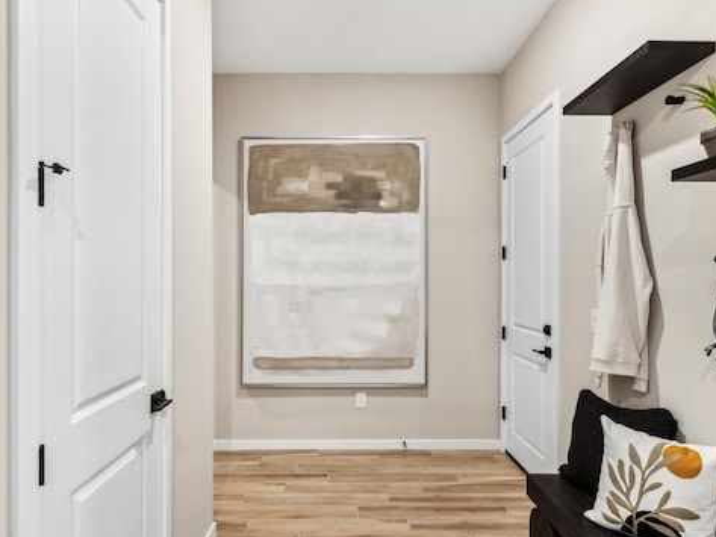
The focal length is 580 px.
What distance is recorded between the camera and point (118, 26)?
1647 mm

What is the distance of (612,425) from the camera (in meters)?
2.03

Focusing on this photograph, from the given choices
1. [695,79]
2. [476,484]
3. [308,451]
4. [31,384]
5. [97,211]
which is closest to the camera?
[31,384]

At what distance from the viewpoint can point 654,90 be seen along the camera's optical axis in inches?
85.7

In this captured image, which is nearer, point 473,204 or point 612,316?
point 612,316

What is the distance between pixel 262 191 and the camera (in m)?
4.15

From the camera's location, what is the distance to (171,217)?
207 cm

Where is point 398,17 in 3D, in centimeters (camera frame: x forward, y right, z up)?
(333, 23, 142)

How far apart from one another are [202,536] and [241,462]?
1.39 m

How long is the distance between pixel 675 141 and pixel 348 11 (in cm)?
194

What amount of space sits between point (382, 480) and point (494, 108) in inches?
106

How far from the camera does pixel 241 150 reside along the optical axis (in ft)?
13.7

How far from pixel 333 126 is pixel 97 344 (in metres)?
3.01

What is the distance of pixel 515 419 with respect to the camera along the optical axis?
3.90m

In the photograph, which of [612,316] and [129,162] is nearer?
[129,162]

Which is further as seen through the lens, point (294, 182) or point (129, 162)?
point (294, 182)

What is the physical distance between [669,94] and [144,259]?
74.9 inches

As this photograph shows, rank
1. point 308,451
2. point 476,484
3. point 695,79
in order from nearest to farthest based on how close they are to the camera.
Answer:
point 695,79, point 476,484, point 308,451

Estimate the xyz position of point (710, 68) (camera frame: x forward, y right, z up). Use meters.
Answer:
(1.88, 1.13, 0.64)

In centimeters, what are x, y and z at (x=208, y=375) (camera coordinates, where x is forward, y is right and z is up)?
(259, -67, -48)

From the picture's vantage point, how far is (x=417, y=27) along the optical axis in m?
3.47

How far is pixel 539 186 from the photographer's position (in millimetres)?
3475

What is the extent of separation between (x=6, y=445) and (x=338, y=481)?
8.80 ft
